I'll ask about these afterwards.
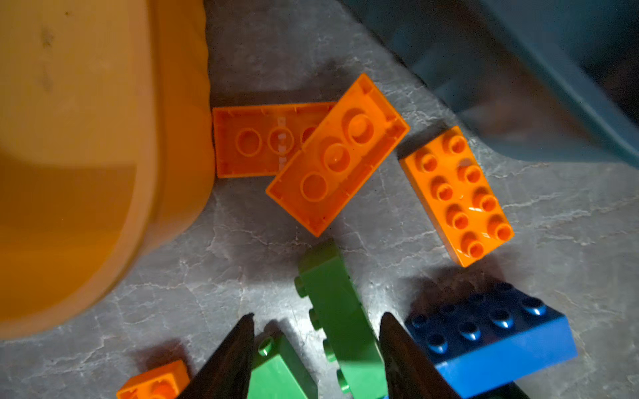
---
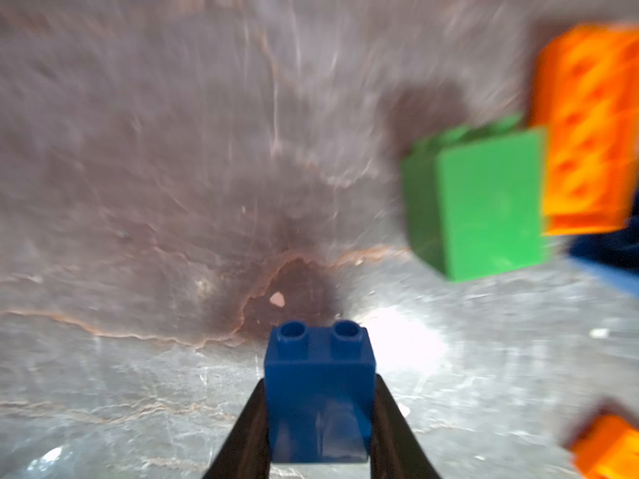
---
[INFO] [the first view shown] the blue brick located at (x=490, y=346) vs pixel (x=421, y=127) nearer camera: The blue brick located at (x=490, y=346)
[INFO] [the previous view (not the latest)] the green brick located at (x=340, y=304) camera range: 9.8 cm
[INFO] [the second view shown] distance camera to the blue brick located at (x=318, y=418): 7.8 cm
